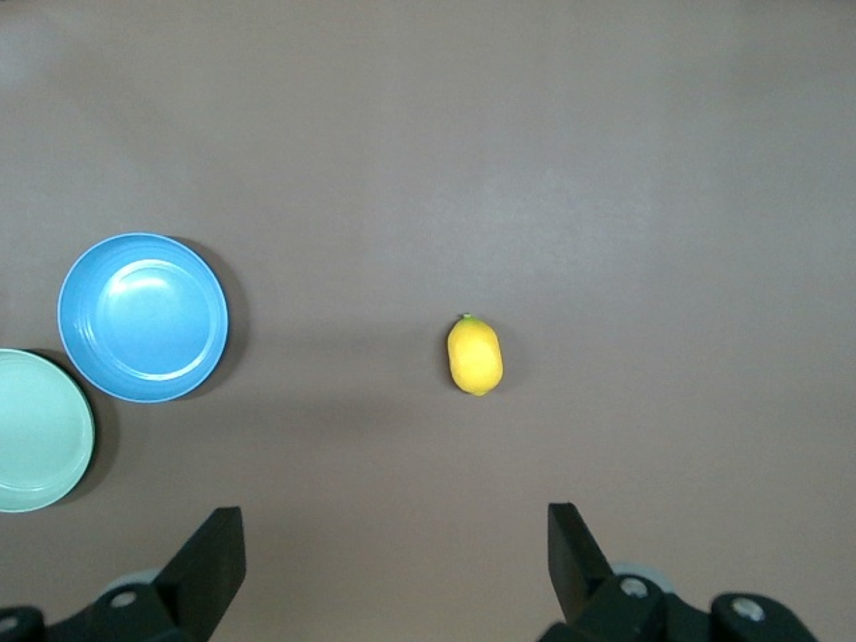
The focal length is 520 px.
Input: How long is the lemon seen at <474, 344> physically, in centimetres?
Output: Measured end to end, the lemon seen at <474, 344> is approximately 9.4cm.
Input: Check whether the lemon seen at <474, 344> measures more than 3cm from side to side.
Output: Yes.
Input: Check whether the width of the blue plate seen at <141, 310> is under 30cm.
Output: Yes.
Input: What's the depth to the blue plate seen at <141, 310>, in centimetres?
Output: From the viewpoint of this photo, the blue plate seen at <141, 310> is 61.3cm away.
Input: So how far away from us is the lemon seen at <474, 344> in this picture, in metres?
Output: Along the camera's viewing axis, the lemon seen at <474, 344> is 0.568m out.
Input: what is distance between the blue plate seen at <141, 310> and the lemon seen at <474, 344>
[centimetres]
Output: The blue plate seen at <141, 310> and the lemon seen at <474, 344> sit about 39.7cm from each other.
